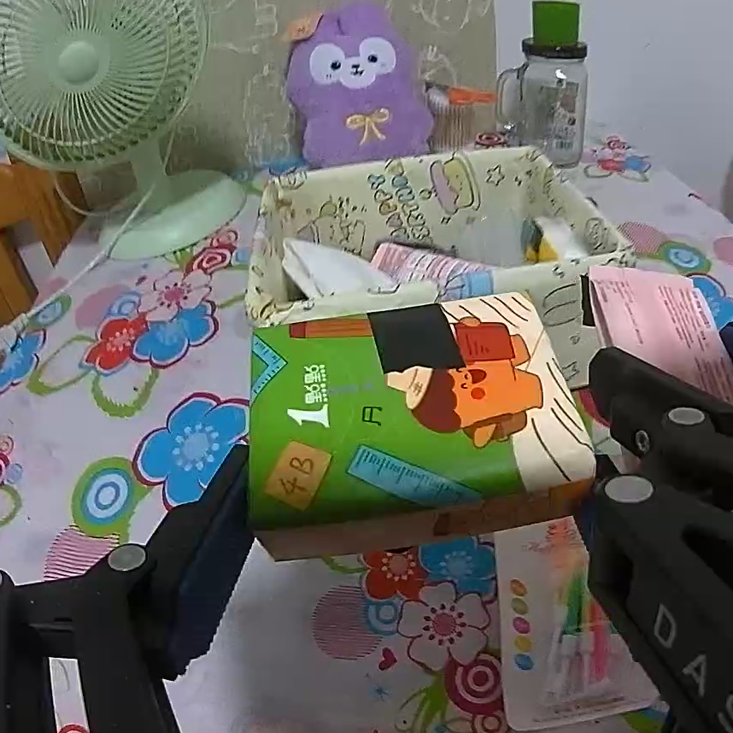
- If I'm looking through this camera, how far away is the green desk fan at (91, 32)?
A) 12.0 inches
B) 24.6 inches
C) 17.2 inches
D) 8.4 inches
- A
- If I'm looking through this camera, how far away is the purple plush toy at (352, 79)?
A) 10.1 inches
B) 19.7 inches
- B
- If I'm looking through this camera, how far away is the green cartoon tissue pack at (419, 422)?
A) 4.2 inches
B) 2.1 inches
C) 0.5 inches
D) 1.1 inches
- A
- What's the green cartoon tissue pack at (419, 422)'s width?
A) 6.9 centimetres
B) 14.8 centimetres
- A
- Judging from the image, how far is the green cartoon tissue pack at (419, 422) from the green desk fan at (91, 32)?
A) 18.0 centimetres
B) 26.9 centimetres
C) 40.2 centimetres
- C
